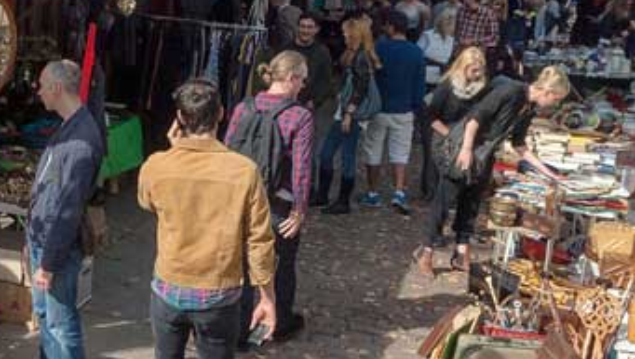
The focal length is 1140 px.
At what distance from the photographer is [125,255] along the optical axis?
8.35m

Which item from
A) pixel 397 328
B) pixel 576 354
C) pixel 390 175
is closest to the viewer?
pixel 576 354

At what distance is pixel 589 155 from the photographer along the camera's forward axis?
31.1 ft

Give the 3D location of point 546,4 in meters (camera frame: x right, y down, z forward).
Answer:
(4.04, -3.09, 20.32)

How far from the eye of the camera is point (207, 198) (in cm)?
459

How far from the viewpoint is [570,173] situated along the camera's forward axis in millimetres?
8832

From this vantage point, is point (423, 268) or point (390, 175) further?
point (390, 175)

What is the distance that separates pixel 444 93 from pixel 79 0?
3193 mm

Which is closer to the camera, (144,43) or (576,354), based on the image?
(576,354)

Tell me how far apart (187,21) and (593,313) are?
5.28m

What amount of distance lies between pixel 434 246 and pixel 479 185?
0.75 m

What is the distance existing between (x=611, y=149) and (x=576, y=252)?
5.80 feet

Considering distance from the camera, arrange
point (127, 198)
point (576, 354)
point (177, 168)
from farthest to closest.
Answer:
point (127, 198)
point (576, 354)
point (177, 168)

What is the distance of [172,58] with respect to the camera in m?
10.3

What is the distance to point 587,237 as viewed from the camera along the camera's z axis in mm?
7603

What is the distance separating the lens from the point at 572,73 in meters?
15.3

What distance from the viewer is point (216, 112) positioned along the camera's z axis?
4732 mm

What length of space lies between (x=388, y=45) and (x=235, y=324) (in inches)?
207

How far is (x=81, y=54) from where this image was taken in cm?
907

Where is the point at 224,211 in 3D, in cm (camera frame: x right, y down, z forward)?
(-38, 13, 459)

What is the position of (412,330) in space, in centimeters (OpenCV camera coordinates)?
(62, 99, 750)

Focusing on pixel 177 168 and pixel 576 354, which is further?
pixel 576 354

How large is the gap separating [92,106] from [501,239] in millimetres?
2882
